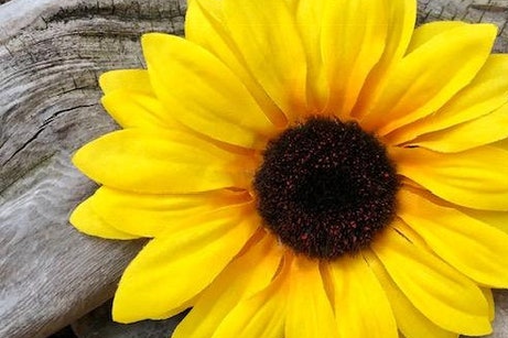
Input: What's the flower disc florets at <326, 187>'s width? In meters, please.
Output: It's about 0.039 m across.
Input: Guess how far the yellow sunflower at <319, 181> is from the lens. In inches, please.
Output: It's about 15.0 in away.
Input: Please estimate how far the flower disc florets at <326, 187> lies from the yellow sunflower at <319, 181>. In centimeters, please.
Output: I get 0.3 cm.
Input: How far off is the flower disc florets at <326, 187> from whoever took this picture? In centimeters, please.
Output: It's 38.1 cm away.
